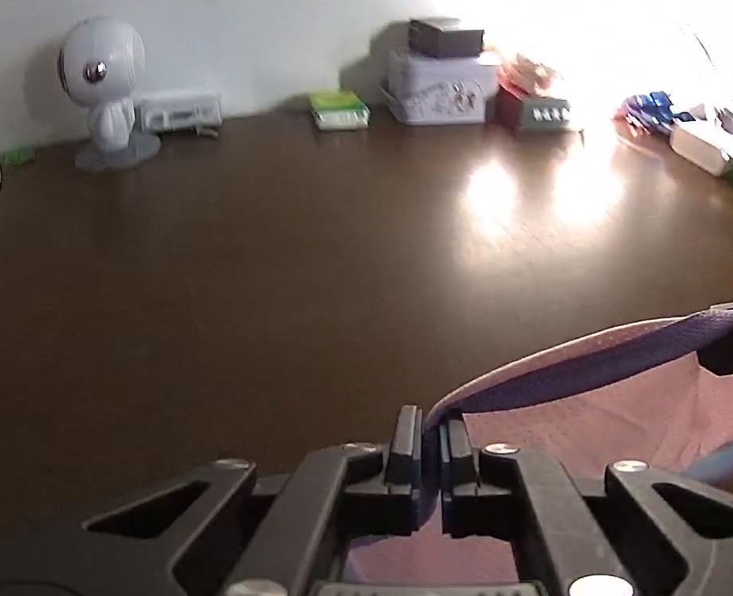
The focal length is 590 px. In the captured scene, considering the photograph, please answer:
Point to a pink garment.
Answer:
(629, 415)

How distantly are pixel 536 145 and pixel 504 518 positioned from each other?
482 millimetres

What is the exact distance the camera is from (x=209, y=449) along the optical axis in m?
0.251

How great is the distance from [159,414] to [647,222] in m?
0.358

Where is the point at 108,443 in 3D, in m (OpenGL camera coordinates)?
(-0.121, -0.068, -0.251)

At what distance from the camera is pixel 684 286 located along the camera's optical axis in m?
0.343

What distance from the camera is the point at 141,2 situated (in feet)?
1.664

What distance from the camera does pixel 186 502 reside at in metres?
0.085

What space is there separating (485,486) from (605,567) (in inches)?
1.43

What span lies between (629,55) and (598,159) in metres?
0.239

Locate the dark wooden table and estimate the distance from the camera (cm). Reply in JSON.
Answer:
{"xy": [274, 295], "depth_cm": 34.1}

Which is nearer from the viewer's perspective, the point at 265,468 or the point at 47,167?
the point at 265,468

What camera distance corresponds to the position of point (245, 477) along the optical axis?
3.51 inches

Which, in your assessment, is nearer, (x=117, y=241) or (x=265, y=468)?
(x=265, y=468)

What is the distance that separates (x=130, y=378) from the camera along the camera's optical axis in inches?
11.21

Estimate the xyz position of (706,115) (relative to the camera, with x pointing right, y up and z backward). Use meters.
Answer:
(0.347, 0.187, -0.516)

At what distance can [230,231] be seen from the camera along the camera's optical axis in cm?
39.8

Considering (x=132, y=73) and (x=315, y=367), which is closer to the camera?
(x=315, y=367)

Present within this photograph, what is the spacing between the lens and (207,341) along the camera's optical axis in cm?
30.8
